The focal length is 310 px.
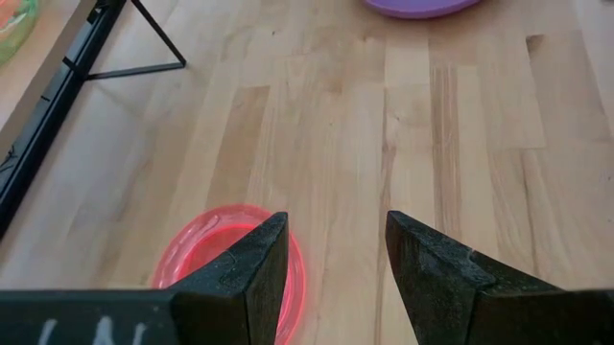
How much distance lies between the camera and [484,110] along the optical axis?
0.294 metres

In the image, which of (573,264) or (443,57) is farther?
(443,57)

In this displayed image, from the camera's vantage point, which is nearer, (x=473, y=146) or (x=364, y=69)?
(x=473, y=146)

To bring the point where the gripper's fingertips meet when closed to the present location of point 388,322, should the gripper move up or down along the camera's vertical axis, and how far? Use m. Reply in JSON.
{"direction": "down", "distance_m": 0.096}

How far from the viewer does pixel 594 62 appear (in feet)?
0.934

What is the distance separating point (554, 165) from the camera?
0.257 meters

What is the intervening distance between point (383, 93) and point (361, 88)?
0.085ft

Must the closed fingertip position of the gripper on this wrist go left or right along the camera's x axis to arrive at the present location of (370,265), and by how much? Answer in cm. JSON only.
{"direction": "right", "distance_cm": 4.2}

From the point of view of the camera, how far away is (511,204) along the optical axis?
0.831 ft

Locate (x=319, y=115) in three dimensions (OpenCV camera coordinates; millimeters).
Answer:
(12, -67, 346)

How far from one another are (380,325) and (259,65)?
332mm

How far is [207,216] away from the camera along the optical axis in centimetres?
32.8

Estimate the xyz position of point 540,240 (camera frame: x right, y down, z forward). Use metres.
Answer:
(0.179, 0.050, 0.238)

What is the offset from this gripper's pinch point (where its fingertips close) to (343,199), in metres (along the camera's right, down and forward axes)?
(0.023, 0.004, 0.187)

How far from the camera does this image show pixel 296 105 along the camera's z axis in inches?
14.20

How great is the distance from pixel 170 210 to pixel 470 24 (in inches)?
15.50

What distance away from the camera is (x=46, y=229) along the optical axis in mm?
389

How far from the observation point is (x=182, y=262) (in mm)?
312

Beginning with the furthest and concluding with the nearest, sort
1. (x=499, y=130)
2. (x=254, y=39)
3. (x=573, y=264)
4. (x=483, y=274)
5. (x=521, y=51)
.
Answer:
(x=254, y=39)
(x=521, y=51)
(x=499, y=130)
(x=573, y=264)
(x=483, y=274)

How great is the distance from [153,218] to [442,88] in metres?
0.344

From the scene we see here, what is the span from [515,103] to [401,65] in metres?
0.120

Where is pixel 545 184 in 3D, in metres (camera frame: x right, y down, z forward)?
(0.194, 0.007, 0.253)

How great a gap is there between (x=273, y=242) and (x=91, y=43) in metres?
0.622

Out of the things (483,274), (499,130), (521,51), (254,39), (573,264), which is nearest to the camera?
(483,274)

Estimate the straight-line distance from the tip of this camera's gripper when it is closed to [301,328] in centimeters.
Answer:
18.5

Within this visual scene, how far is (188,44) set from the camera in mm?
469

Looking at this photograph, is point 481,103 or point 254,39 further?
point 254,39
